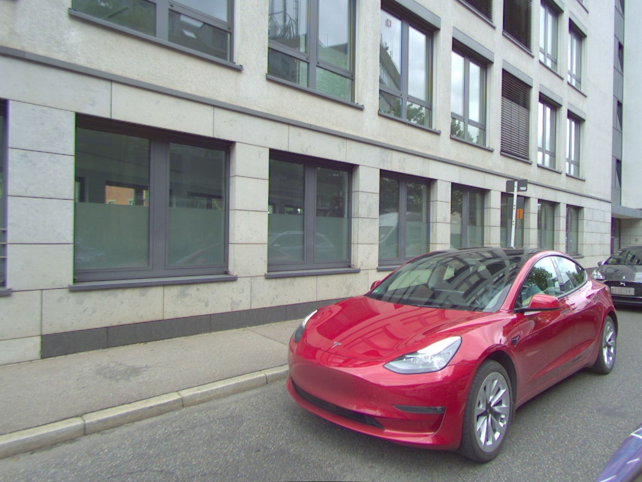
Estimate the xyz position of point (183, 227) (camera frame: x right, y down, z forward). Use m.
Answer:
(-1.99, -0.18, 5.81)

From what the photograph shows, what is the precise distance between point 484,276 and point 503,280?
223cm

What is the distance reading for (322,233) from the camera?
7.57m

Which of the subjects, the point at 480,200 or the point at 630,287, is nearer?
the point at 630,287

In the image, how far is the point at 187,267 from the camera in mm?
5794

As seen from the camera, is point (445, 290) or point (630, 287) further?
point (630, 287)

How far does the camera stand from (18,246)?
14.4 ft

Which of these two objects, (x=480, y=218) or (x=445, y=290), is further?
(x=480, y=218)

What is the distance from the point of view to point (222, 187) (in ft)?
20.3

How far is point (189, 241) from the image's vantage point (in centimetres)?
587

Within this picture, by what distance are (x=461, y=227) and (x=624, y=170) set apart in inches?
804

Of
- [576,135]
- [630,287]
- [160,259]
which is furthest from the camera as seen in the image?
[576,135]

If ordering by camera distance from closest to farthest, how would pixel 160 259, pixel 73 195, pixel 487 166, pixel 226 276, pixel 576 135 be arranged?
1. pixel 73 195
2. pixel 160 259
3. pixel 226 276
4. pixel 487 166
5. pixel 576 135

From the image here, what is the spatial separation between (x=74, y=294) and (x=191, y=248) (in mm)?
1618

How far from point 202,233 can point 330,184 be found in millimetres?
6795

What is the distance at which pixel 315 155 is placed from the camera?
725 centimetres

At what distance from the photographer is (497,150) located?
1144 centimetres

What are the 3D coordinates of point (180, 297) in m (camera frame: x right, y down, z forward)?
(-1.95, 0.75, 5.57)

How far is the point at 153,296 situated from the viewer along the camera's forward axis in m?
5.34

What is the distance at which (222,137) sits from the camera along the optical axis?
5926 millimetres

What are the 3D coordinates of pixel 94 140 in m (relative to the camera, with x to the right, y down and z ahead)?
(-3.91, -1.67, 6.90)

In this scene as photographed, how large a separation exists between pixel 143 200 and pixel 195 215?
0.73 metres

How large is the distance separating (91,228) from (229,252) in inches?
74.7
